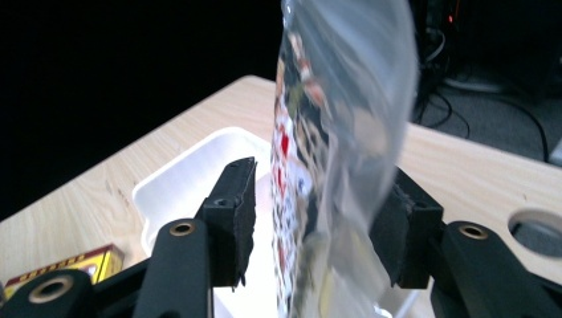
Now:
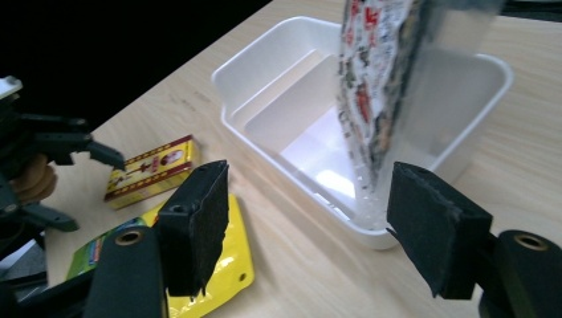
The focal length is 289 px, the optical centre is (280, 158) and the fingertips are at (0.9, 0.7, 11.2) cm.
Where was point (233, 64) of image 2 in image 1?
[160, 178]
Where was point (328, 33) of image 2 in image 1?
[263, 148]
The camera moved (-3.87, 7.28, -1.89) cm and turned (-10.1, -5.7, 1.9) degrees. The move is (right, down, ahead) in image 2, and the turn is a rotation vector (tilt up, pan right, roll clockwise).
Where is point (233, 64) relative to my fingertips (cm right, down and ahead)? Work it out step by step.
Match in image 1: (160, 178)
Lens distortion: small
Without the rotation = (160, 178) rotated by (10.1, 5.7, -1.9) degrees = (192, 130)
Disparity in y = 130 - 64 = 66 px
Pixels from centre = 130 - 158 = -28 px
Depth = (focal length * move down - pixels from centre * move ahead) / disparity = (289 * 7.28 - (-28) * (-1.89)) / 66 = (2103.92 - 52.92) / 66 = 2051 / 66 = 31.1 cm
Right of the camera = (x - centre x) * depth / focal length = (233 - 280) * 31.1 / 289 = -5.1 cm
Down from the camera = (y - centre y) * depth / focal length = (64 - 158) * 31.1 / 289 = -10.1 cm
From the fingertips = (right, down, depth) - fingertips = (-5.1, -10.1, 31.1) - (0.9, 0.7, 11.2) = (-6.0, -10.8, 19.9) cm
Would the fingertips close on that exact spot? no
